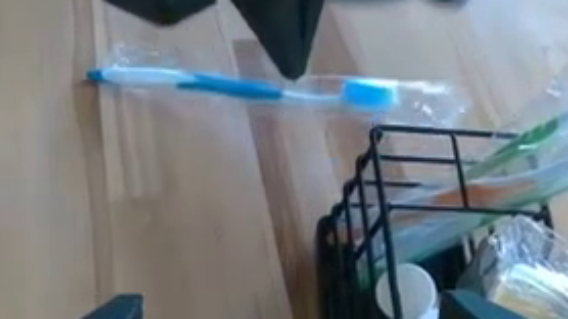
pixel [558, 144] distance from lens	25.8 cm
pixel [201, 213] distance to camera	36.0 cm
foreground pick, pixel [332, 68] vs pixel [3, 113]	Pixel [3, 113]
